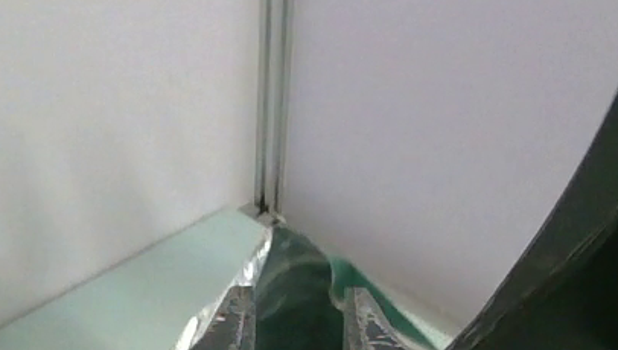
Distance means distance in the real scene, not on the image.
pixel (46, 111) to pixel (64, 98) straight line = 23 millimeters.
depth at pixel (544, 306) = 178 millimeters.
estimated depth of pixel (328, 180) = 904 millimeters.
pixel (46, 111) distance to camera = 660 millimeters.
pixel (570, 63) depth estimate = 630 millimeters.
depth to pixel (64, 98) = 670 millimeters.
depth at pixel (67, 87) = 670 millimeters.
